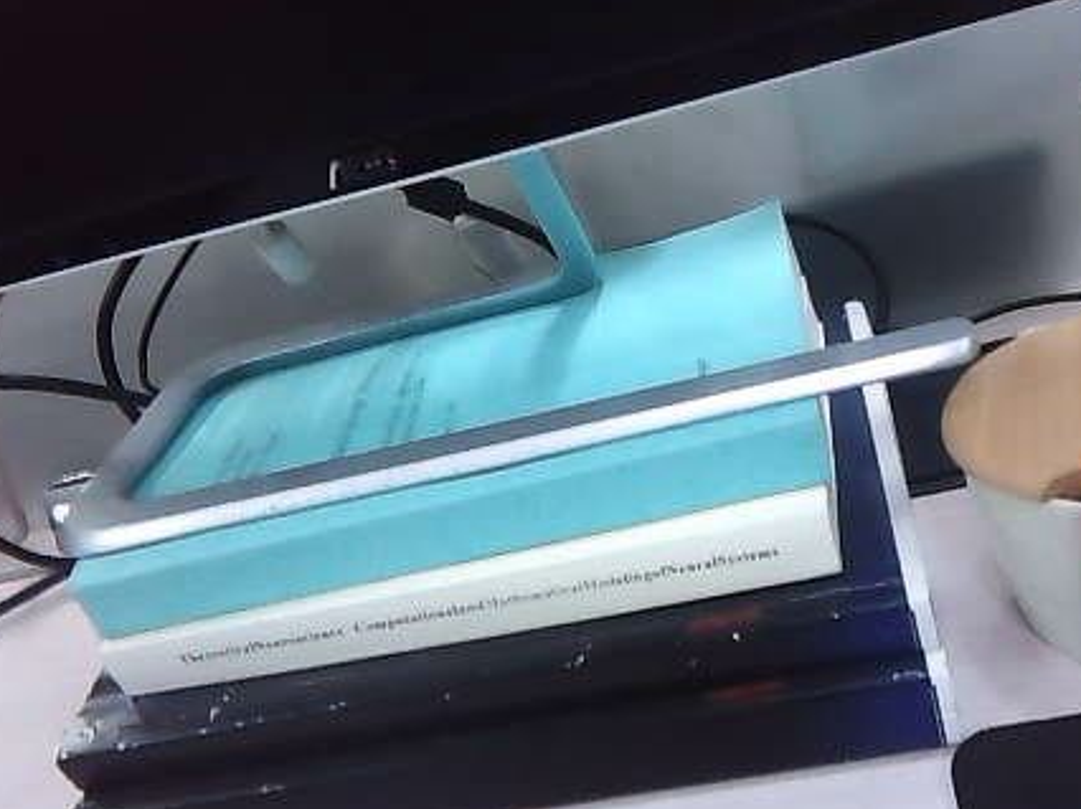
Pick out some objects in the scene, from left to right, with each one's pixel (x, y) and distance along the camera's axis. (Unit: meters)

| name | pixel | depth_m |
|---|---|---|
| black cable | [105, 325] | 0.559 |
| black cable | [445, 199] | 0.481 |
| turquoise book | [724, 295] | 0.444 |

